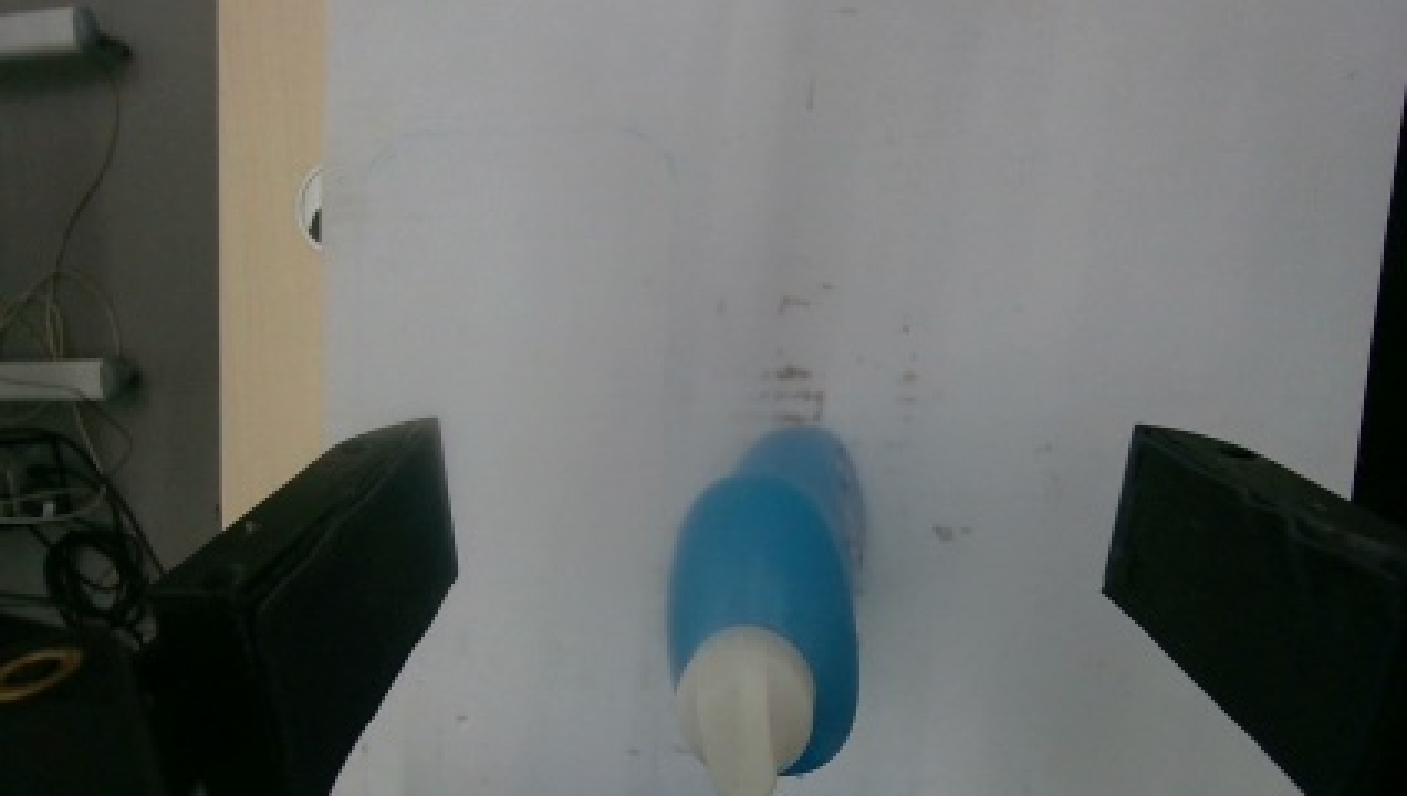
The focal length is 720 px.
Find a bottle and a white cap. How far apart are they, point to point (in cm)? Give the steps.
Bottle: pixel (764, 645), depth ~ 17.1 cm
White cap: pixel (744, 698), depth ~ 16.2 cm
Difference across the image ~ 1.0 cm
Depth difference = 17.1 - 16.2 = 0.9 cm
Straight-line distance = sqrt(difference across the image**2 + depth difference**2) = sqrt(1.0**2 + 0.9**2) = 1.3 cm
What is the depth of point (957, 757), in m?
0.343
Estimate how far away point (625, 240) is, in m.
0.360
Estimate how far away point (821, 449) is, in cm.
31.1
